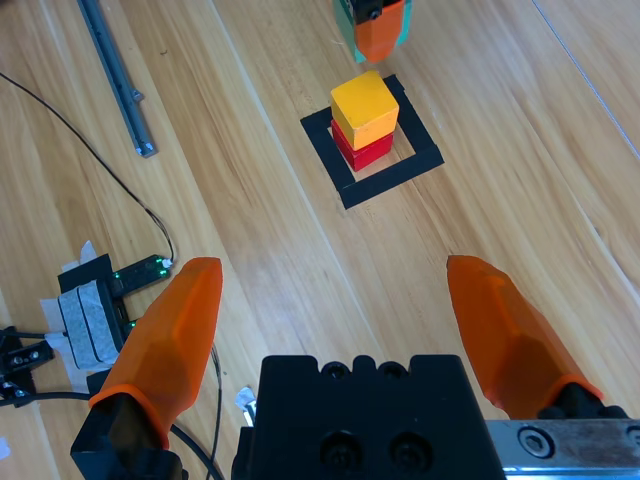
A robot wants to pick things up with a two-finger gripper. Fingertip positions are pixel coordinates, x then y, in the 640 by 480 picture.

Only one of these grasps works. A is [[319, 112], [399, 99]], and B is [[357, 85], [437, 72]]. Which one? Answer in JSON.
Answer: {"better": "A", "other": "slips"}

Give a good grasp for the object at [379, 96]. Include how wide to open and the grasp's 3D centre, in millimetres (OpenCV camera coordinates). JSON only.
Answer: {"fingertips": [[338, 82], [380, 161]], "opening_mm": 79, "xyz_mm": [32, -105, 325]}

